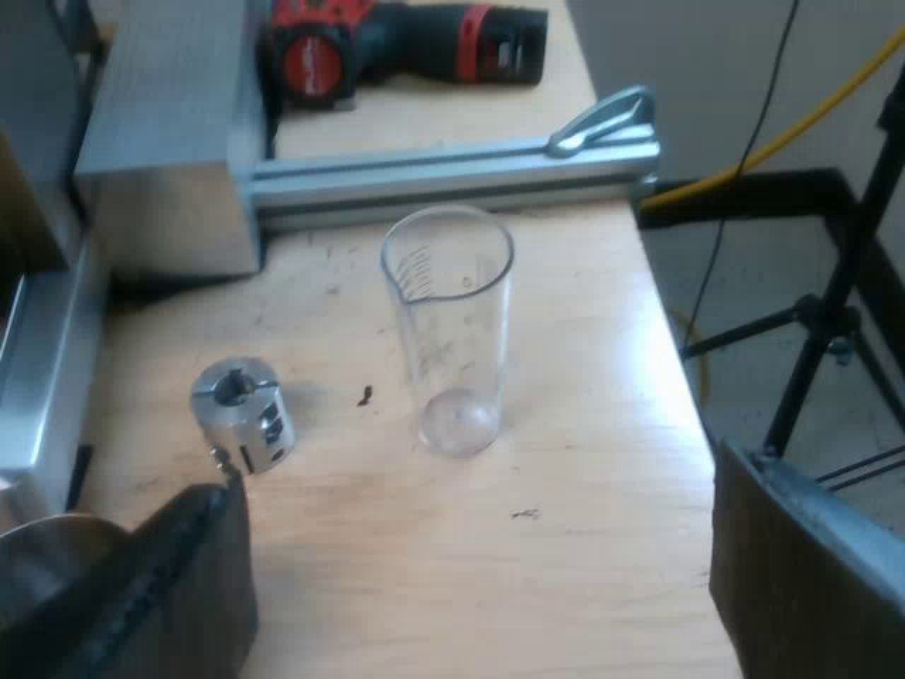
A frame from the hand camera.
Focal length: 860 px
The arm nudges the red-black drill directly toward the grey block near (170,135). In which image direction does the red-black drill move, right or left?
a) right
b) left
Answer: b
If you subtract the horizontal image position of the grey block near (170,135) from that of the red-black drill, measured from the left edge, is the result positive?
a) no
b) yes
Answer: b
